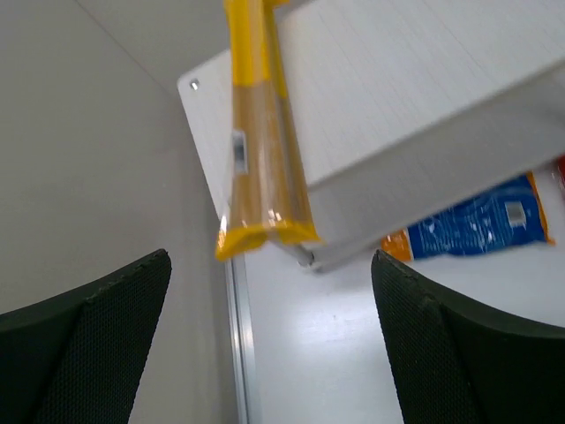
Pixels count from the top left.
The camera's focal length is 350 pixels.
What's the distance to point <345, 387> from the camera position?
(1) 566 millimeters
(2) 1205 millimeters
1
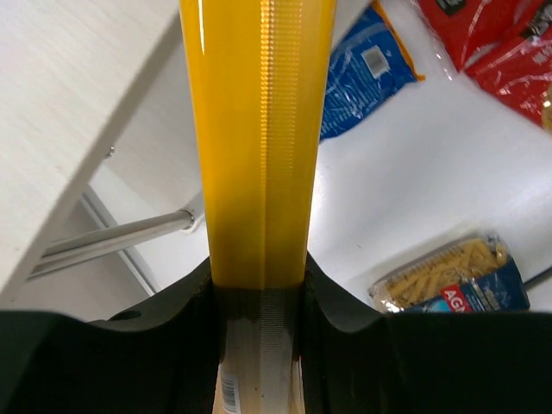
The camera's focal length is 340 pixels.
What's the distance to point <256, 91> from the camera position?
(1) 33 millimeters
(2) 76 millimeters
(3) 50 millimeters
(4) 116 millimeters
2
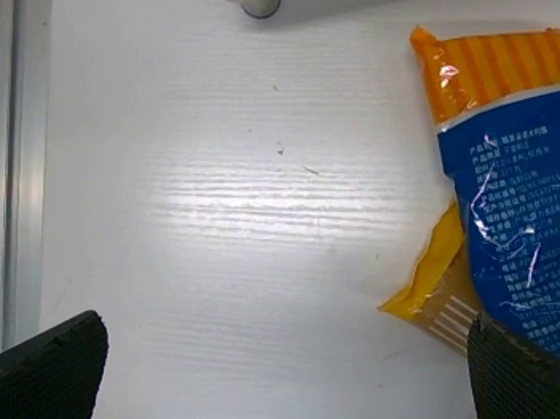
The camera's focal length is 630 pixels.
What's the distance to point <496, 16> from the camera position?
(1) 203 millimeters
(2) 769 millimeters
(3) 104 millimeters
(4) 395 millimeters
4
